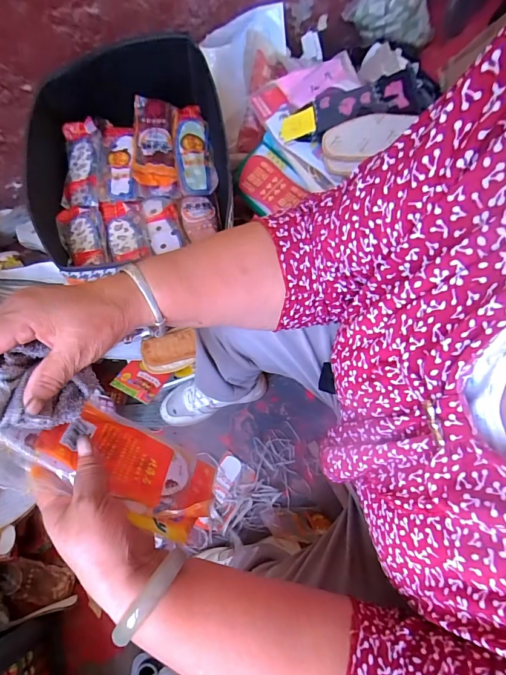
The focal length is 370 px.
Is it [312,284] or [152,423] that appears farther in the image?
[152,423]

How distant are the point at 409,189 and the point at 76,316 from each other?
224 millimetres

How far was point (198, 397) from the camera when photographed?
0.775 meters

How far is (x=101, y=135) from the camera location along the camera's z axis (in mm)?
811

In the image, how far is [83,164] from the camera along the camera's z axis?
784mm

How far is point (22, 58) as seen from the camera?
2.728 ft

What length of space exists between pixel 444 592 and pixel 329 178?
56.8 centimetres

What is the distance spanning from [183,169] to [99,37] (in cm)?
41.7

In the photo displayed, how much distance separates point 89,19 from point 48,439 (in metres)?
0.980

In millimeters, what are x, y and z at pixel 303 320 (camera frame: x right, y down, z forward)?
(46, -12, 383)

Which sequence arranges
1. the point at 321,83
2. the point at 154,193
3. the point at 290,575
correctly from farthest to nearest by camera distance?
the point at 154,193 → the point at 321,83 → the point at 290,575

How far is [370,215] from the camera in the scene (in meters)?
0.286

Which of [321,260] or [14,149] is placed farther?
[14,149]

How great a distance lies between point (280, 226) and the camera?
1.160ft

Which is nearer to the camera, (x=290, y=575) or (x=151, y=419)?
(x=290, y=575)

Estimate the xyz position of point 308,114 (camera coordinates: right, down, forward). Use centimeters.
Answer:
(7.9, -34.0, 66.0)

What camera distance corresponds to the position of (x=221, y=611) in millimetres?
230

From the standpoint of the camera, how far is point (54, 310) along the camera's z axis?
0.242 m

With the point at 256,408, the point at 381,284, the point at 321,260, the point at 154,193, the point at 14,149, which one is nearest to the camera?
the point at 381,284

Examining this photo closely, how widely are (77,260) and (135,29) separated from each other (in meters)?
0.606

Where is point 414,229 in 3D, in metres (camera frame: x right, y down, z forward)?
(0.095, -0.062, 0.254)

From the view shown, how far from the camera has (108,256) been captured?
686mm

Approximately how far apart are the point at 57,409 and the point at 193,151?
68.0cm
